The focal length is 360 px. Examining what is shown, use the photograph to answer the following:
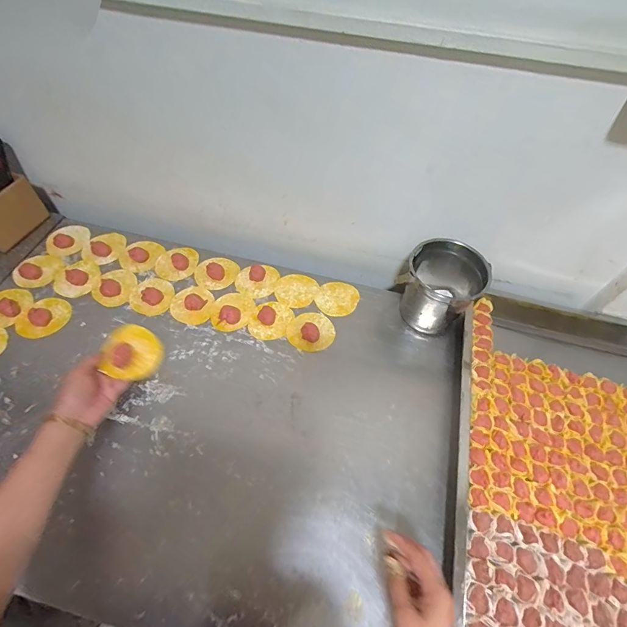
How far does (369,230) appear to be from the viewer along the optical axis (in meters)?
0.71

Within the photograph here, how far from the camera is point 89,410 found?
1.635ft

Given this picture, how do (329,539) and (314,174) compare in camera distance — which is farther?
(314,174)

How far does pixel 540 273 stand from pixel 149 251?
772 mm

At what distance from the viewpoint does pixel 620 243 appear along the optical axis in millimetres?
586

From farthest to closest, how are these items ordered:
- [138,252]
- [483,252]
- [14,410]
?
1. [138,252]
2. [483,252]
3. [14,410]

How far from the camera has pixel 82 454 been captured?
548 millimetres

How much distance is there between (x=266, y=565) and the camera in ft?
1.57

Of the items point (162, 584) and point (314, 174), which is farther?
point (314, 174)

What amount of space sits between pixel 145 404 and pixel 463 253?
59.0cm

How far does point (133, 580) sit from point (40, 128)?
3.083 ft

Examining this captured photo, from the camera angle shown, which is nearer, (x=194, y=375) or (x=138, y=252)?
(x=194, y=375)

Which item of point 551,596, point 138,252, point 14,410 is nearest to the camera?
point 551,596

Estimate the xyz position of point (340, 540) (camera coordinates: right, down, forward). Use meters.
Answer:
(0.037, 0.311, 0.499)

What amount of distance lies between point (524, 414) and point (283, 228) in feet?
1.76

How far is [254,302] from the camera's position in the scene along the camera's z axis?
27.72 inches

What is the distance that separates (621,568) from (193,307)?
2.446 ft

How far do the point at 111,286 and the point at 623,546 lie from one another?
91.3 centimetres

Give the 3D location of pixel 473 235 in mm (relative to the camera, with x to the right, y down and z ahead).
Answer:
(296, -145, 671)

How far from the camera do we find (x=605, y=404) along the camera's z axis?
0.59m

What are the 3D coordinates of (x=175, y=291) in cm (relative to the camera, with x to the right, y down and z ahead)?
(-26.9, -4.4, 71.1)

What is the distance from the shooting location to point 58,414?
468 mm

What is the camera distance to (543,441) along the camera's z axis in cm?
55.5
